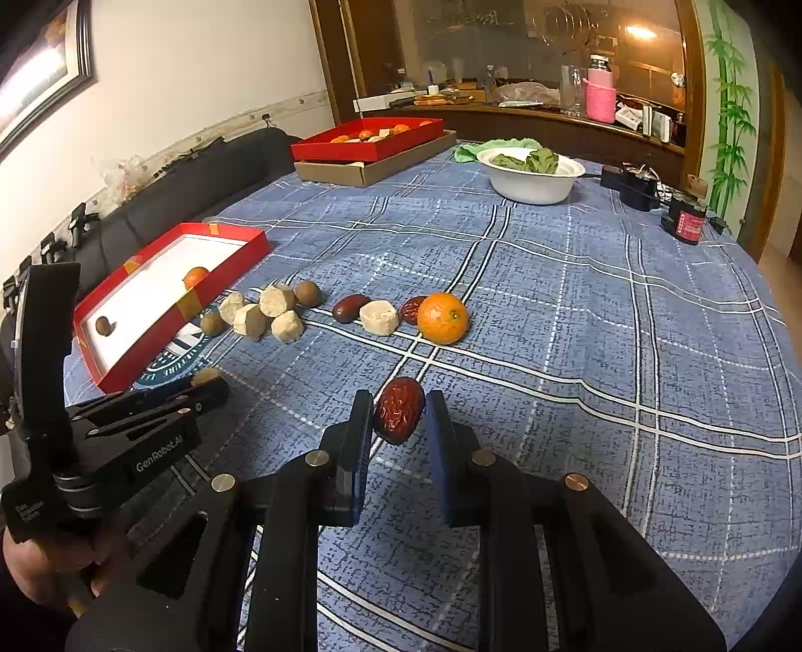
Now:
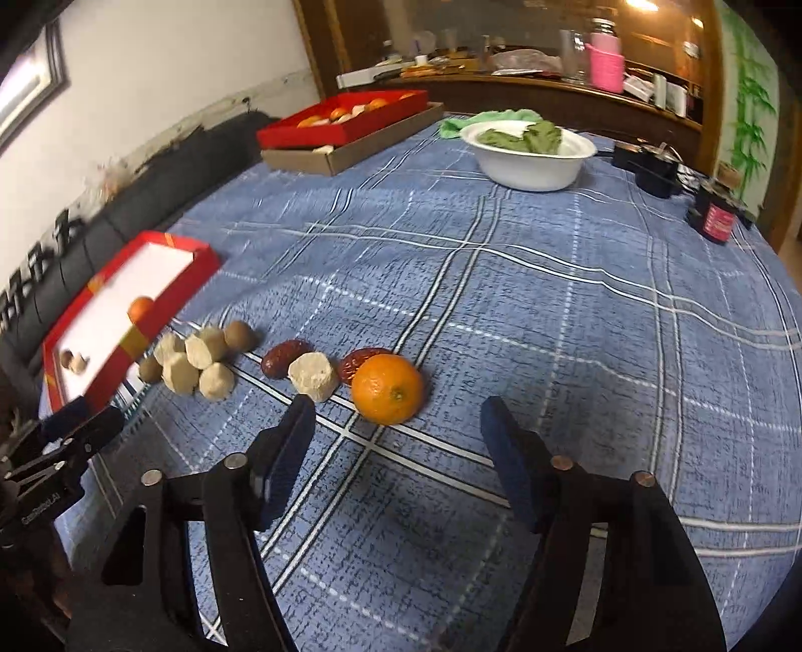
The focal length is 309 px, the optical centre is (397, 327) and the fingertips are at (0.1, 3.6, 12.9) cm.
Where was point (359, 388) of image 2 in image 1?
[424, 314]
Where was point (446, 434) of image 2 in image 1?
[485, 351]
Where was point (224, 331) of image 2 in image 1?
[294, 289]
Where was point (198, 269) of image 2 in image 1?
[253, 249]
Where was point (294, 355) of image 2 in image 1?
[363, 302]
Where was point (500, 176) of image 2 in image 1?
[508, 192]
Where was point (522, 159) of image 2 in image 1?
[526, 177]
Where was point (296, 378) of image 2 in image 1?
[368, 316]
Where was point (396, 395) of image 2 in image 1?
[453, 315]
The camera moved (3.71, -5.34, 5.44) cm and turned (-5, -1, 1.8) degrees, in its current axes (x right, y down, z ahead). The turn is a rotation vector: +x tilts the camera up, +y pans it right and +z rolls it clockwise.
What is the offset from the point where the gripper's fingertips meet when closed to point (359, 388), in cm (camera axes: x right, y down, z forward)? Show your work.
Match in image 1: (424, 314)
Lens distortion: small
With the camera's turn undone = (424, 314) rotated by (5, 1, -1.8) degrees = (429, 286)
Disparity in y = 286 - 388 = -102 px
Pixels from centre = 286 - 327 = -41 px
Depth = (focal length * move down - pixels from centre * move ahead) / disparity = (309 * (-5.34) - (-41) * 5.44) / (-102) = (-1650.06 - (-223.04)) / (-102) = -1427.02 / (-102) = 14.0 cm
Right of the camera = (x - centre x) * depth / focal length = (359 - 397) * 14.0 / 309 = -1.7 cm
Down from the camera = (y - centre y) * depth / focal length = (388 - 327) * 14.0 / 309 = 2.8 cm
From the fingertips = (right, down, depth) - fingertips = (-1.7, 2.8, 14.0) - (0.1, 3.6, 12.9) = (-1.8, -0.8, 1.1) cm
If I closed now, would that point be between the fingertips? maybe
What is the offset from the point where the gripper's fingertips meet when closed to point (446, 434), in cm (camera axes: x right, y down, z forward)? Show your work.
Match in image 1: (485, 351)
Lens distortion: small
With the camera's turn undone = (485, 351) rotated by (5, 1, -1.8) degrees = (491, 321)
Disparity in y = 321 - 434 = -113 px
Pixels from centre = 321 - 327 = -6 px
Depth = (focal length * move down - pixels from centre * move ahead) / disparity = (309 * (-5.34) - (-6) * 5.44) / (-113) = (-1650.06 - (-32.64)) / (-113) = -1617.42 / (-113) = 14.3 cm
Right of the camera: about 2.4 cm
Down from the camera: about 5.2 cm
From the fingertips = (right, down, depth) - fingertips = (2.4, 5.2, 14.3) - (0.1, 3.6, 12.9) = (2.3, 1.6, 1.4) cm
If I closed now, would that point be between the fingertips? no
